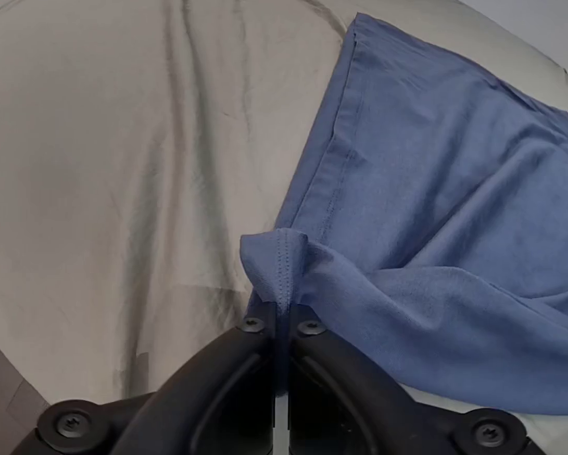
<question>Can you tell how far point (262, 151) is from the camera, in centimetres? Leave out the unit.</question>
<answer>19.1</answer>
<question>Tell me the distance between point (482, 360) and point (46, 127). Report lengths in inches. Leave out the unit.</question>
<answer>12.6</answer>
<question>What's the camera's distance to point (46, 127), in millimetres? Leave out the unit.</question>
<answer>164</answer>
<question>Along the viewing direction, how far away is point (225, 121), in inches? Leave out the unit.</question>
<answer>7.8</answer>
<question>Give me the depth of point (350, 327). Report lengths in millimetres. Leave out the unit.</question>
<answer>134</answer>
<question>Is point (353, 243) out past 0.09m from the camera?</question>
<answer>Yes.</answer>
